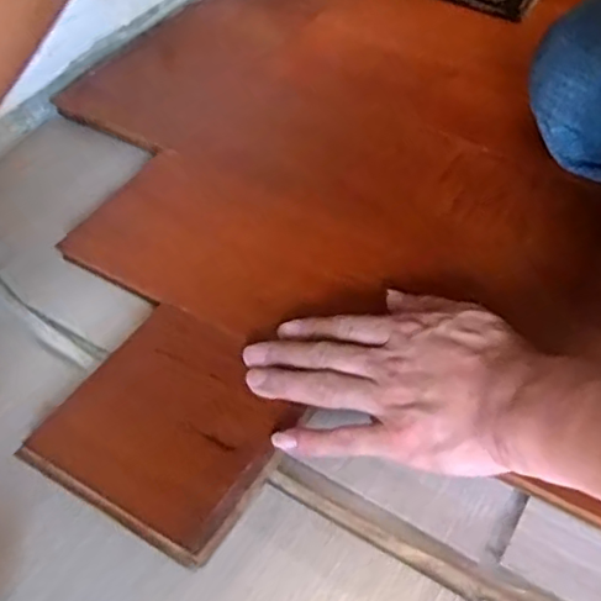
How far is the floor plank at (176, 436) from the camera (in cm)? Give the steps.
Edges: (88, 376), (258, 486)
Physical span ≈ 12.2 cm
Apparent span = √((258 - 88)² + (486 - 376)²) = 202 px
Focal length ≈ 700 px
Depth = focal length × physical span / apparent span = 700 × 12.2 / 202 = 42.3 cm
